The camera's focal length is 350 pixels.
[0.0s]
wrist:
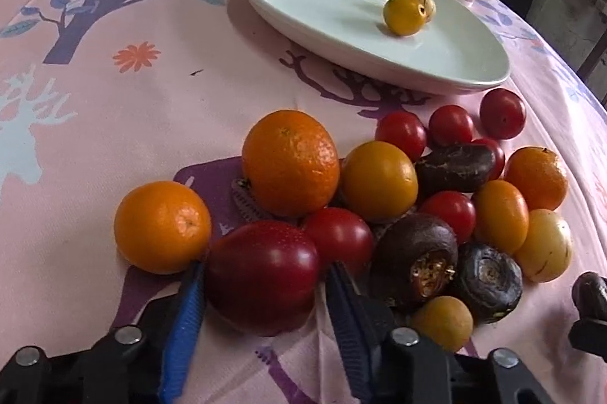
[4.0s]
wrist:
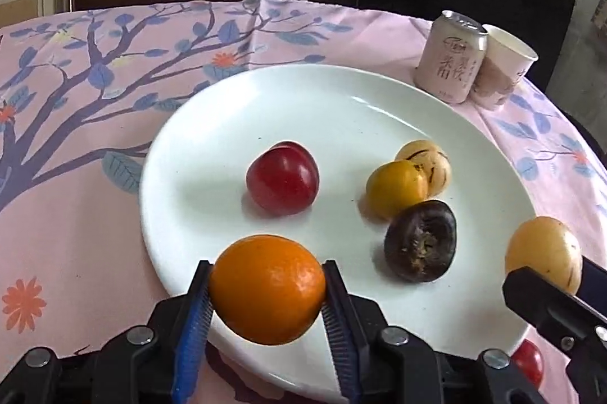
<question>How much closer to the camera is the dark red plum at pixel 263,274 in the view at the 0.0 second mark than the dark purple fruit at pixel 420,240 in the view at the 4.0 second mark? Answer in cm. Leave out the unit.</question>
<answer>6.2</answer>
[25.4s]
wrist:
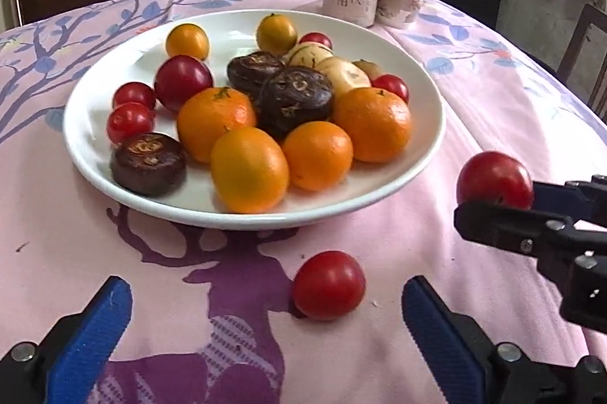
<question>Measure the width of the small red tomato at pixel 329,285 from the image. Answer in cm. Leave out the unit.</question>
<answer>3.2</answer>
